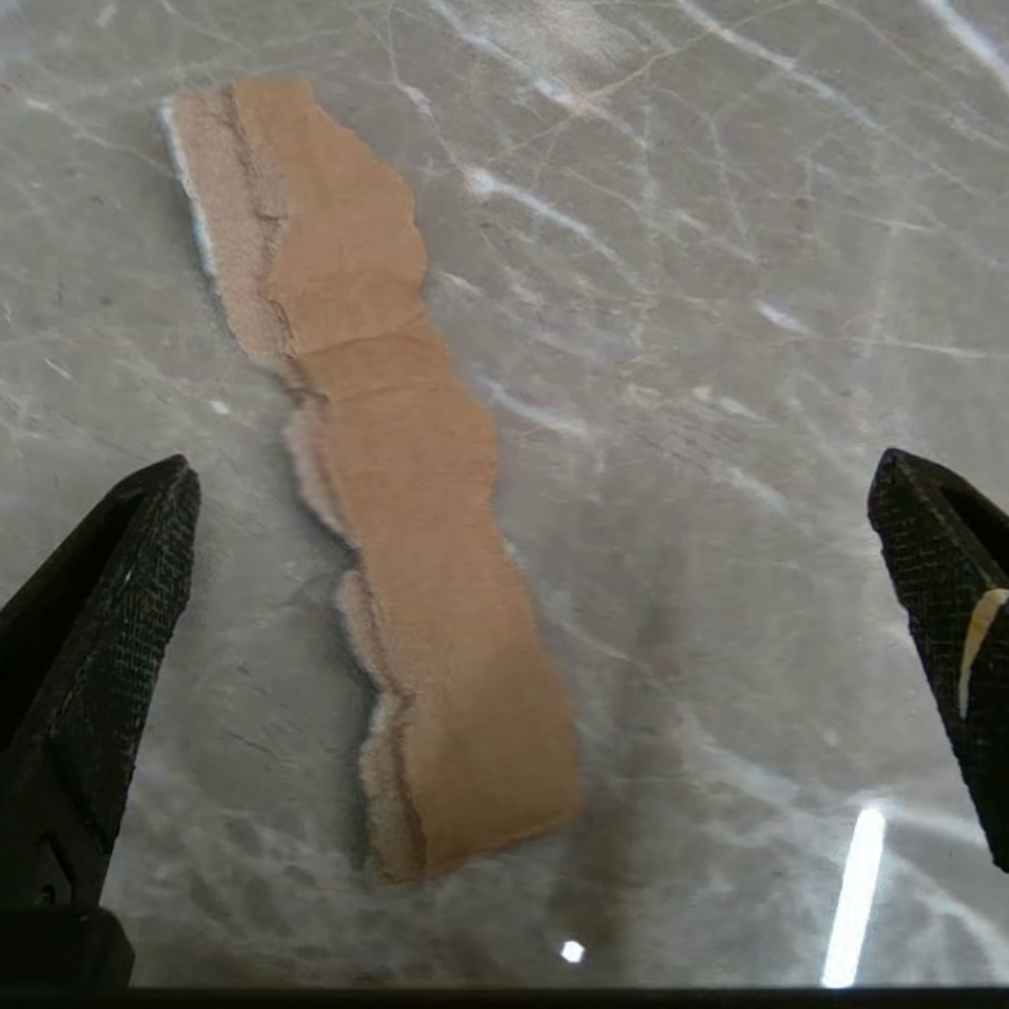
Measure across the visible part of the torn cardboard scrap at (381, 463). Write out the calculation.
Physical size ≈ 3.1 cm
Edge pixels: (299, 487), (495, 431)
Apparent size = sqrt((495 - 299)^2 + (487 - 431)^2) = 204 px
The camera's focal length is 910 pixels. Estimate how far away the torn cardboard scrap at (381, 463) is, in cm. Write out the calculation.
Distance from the camera = focal length * physical size / apparent size = 910 * 3.1 / 204 = 13.8 cm
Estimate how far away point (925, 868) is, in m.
0.13
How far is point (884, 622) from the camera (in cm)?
14.8
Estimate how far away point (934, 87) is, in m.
0.21
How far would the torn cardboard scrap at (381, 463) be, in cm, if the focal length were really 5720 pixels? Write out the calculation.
Distance from the camera = focal length * physical size / apparent size = 5720 * 3.1 / 204 = 86.9 cm
